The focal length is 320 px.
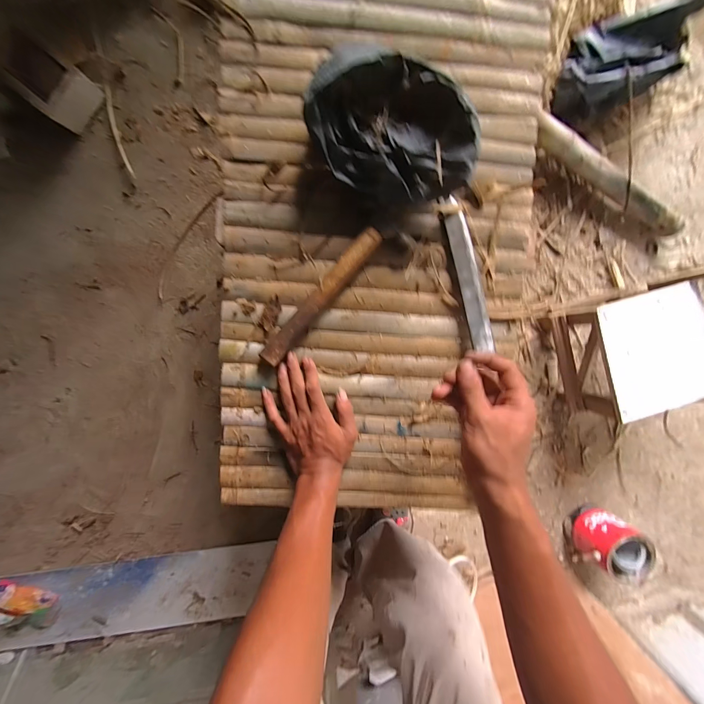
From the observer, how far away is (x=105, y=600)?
0.906 m

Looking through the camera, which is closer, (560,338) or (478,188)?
(478,188)

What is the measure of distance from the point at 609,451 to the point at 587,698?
100.8cm

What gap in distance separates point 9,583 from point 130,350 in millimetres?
717

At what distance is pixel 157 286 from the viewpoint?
2.733 ft

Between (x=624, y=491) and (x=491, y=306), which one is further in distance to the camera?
(x=624, y=491)

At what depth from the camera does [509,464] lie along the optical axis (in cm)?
28.0

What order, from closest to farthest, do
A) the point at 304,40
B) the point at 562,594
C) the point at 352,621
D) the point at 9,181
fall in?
1. the point at 562,594
2. the point at 304,40
3. the point at 9,181
4. the point at 352,621

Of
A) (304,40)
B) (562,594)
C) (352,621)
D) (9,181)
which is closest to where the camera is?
(562,594)

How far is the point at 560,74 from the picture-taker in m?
0.855

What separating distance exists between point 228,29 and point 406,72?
0.224 metres

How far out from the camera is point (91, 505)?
0.886 m

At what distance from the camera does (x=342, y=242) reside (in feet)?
1.363

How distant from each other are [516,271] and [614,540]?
0.951 metres

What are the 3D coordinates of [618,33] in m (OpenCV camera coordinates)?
(0.699, -0.835, 0.828)

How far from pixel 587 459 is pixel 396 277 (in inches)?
39.40

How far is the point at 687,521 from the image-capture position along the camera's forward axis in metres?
1.059

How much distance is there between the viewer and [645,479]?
40.81 inches

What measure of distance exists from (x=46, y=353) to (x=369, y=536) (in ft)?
3.217

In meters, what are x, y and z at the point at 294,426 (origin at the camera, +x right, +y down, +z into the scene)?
(-0.076, 0.097, 0.414)

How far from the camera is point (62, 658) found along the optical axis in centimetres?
90.3

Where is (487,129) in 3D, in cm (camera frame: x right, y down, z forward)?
(17.9, -29.2, 41.6)
